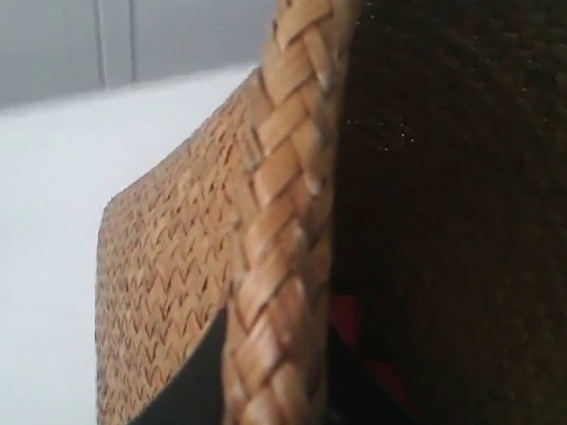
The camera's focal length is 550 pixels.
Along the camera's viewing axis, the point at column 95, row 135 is 651 mm out.
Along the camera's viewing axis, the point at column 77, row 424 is 433 mm out.
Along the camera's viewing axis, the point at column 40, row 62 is 732 mm out.
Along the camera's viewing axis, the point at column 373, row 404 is 80 mm out.
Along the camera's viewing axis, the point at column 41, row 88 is 756 mm out.
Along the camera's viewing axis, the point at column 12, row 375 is 451 mm out.
